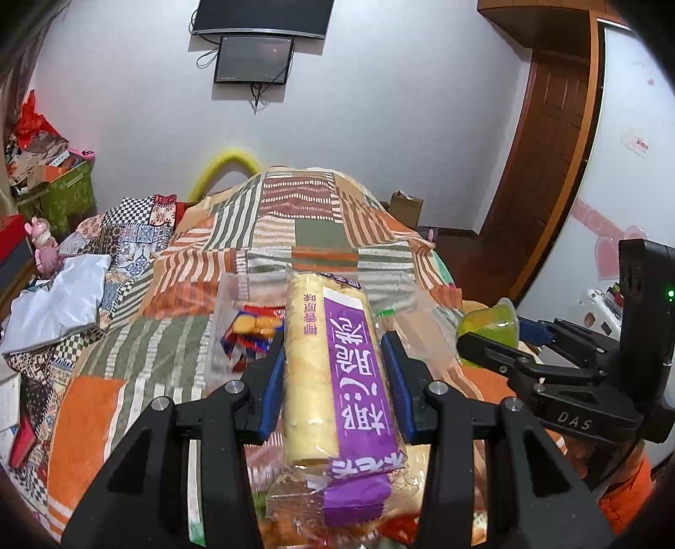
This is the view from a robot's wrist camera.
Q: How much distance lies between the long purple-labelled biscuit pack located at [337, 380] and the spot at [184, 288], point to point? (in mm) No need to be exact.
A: Approx. 374 mm
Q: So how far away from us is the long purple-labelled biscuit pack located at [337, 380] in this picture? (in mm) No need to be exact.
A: Approx. 85 mm
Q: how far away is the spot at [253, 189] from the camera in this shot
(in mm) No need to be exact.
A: Approx. 614 mm
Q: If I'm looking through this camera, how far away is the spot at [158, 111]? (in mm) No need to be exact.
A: Approx. 978 mm
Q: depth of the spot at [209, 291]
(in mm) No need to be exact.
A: Approx. 373 mm
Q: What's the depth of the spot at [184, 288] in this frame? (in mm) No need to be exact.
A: Approx. 365 mm
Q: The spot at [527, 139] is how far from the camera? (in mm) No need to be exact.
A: Approx. 1504 mm
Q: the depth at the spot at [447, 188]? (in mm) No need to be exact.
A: Approx. 1906 mm
